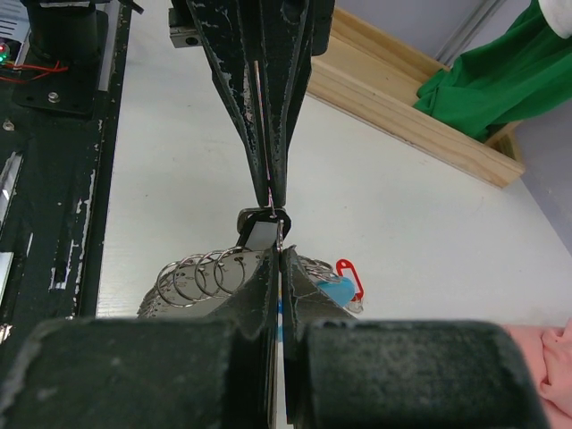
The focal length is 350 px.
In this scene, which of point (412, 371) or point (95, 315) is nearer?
point (412, 371)

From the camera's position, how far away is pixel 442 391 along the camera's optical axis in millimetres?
30

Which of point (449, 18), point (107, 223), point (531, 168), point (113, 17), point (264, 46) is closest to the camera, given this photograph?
point (264, 46)

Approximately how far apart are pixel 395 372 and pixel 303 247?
0.350 m

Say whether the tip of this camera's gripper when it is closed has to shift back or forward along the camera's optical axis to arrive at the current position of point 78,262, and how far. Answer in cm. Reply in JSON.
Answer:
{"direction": "forward", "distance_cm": 13.6}

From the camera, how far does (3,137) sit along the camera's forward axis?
31.4cm

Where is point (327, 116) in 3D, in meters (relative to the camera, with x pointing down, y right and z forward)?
(-0.151, 0.064, 0.531)

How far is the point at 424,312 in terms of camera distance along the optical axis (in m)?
0.393

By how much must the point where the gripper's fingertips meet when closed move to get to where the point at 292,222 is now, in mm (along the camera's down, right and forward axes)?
(-9, 10, 243)

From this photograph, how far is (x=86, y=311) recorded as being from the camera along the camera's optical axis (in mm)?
269

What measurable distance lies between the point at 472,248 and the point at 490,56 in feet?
1.250

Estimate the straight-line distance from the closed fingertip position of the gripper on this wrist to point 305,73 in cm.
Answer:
9.3

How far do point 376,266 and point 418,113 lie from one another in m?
0.271

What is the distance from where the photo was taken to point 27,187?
11.82 inches

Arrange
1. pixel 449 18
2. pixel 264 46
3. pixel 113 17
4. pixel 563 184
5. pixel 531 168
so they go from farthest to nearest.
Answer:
pixel 449 18 > pixel 531 168 > pixel 563 184 > pixel 113 17 > pixel 264 46

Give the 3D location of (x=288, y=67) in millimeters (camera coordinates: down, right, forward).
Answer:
(-54, 1, 127)

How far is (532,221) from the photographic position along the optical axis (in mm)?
588

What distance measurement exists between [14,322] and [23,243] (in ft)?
0.208

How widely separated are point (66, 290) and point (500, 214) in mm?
600

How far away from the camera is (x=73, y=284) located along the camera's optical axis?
0.274 meters

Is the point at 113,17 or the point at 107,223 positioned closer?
the point at 107,223

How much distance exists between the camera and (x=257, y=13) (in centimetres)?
11.8

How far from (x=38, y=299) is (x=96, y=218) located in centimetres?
8.2

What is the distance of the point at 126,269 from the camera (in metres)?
0.298

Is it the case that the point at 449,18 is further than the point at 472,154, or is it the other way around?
the point at 449,18

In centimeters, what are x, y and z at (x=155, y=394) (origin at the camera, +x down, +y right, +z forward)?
(1.6, -1.1, 3.0)

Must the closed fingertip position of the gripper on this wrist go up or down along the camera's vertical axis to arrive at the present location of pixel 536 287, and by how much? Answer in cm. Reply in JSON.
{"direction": "down", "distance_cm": 8.6}
